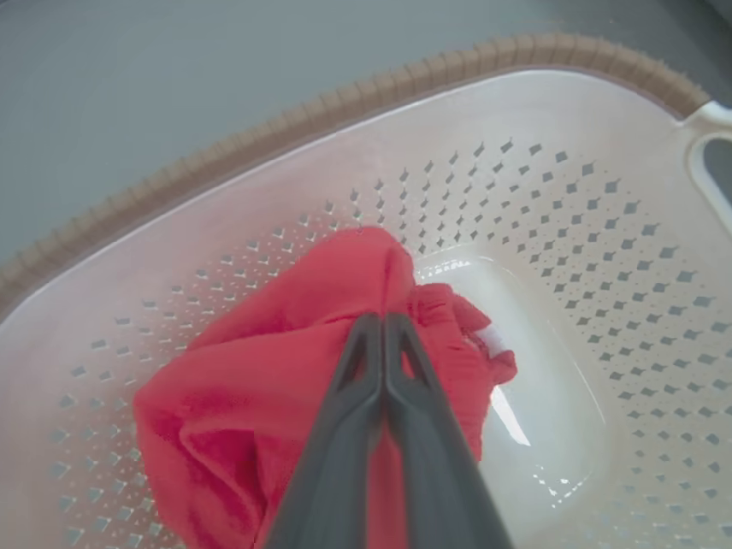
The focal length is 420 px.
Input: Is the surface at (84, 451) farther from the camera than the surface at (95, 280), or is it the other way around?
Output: the surface at (84, 451)
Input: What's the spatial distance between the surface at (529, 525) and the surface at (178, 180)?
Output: roughly 25.3 cm
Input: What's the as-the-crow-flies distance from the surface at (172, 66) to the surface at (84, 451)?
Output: roughly 29.4 cm
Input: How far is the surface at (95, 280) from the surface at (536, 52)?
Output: roughly 17.5 cm
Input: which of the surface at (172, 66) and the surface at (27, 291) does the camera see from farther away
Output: the surface at (172, 66)
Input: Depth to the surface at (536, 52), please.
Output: roughly 13.8 cm
